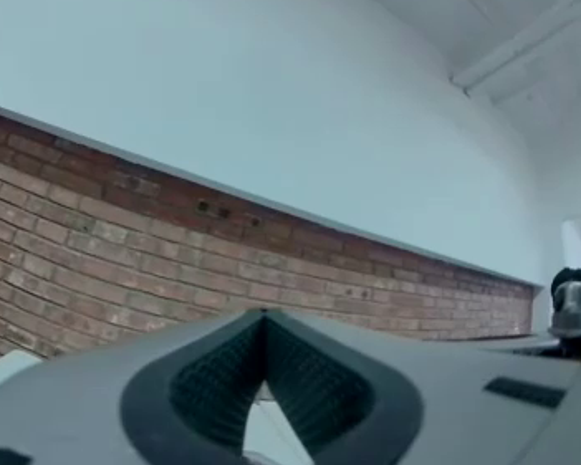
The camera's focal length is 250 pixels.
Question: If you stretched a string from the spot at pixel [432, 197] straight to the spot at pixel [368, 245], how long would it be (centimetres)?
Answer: 42.2

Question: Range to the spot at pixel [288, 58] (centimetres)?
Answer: 86.3

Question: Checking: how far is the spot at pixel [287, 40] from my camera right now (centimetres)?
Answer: 87.2

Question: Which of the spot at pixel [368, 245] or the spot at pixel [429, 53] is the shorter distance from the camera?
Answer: spot at pixel [368, 245]

